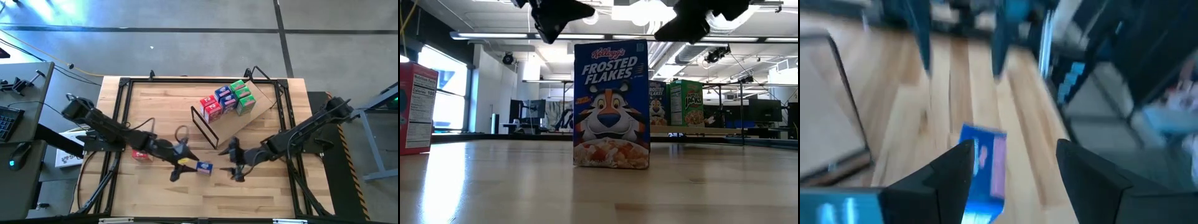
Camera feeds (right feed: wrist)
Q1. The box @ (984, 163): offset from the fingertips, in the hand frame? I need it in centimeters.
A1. left 2.3, then down 3.7, then forward 4.2

